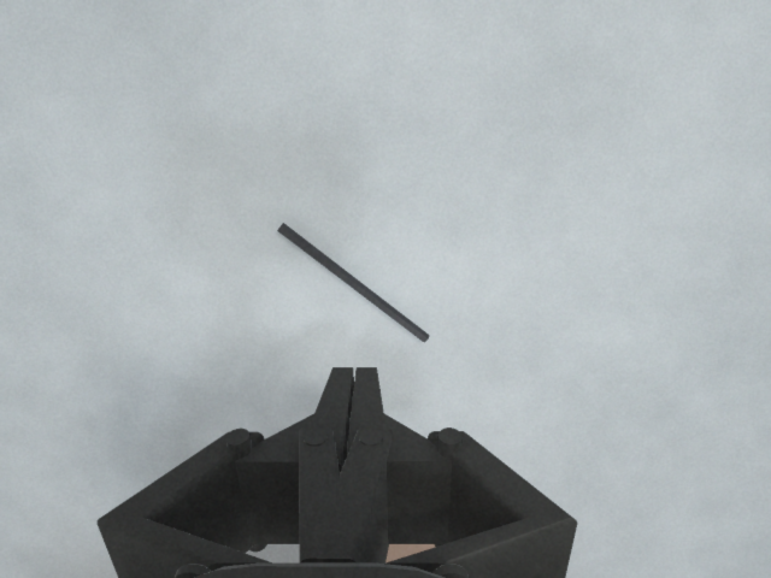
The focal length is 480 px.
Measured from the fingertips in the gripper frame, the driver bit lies 5 millimeters left, 11 millimeters up and 50 millimeters forward.
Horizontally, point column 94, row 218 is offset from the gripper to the left.
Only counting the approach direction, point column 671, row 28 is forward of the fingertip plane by 55 millimeters.
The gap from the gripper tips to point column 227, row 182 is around 83 millimeters.
